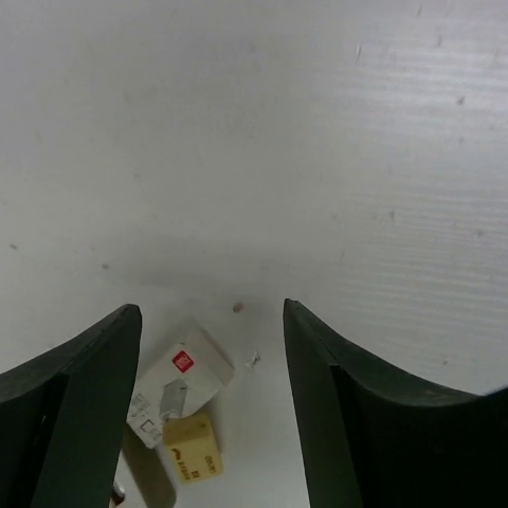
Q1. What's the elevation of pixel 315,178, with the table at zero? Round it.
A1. 0 inches

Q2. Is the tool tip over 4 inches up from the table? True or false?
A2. False

